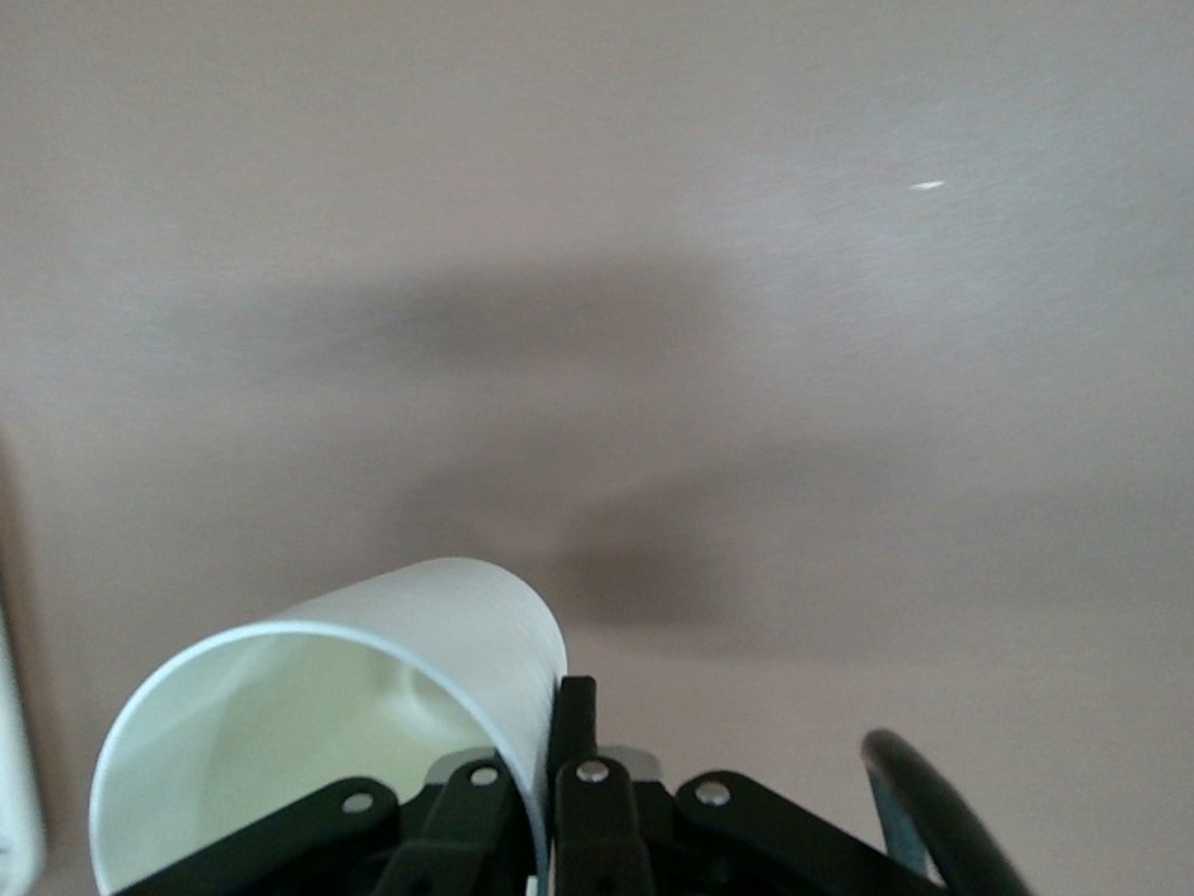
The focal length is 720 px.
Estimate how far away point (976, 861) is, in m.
0.09
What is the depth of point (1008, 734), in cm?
23.7
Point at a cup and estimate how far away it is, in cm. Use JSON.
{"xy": [288, 714], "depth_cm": 16.1}
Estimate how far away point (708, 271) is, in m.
0.22
